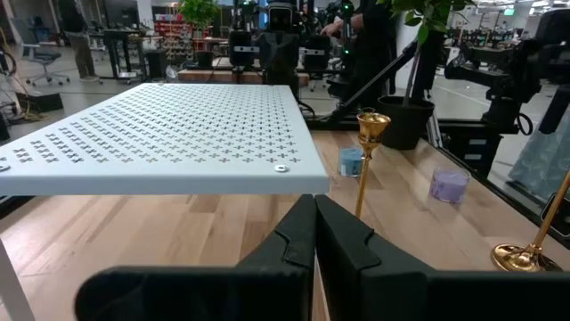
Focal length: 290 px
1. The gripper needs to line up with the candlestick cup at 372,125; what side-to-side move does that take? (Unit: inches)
right: 2.9 in
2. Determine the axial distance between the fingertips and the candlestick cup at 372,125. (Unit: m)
0.181 m
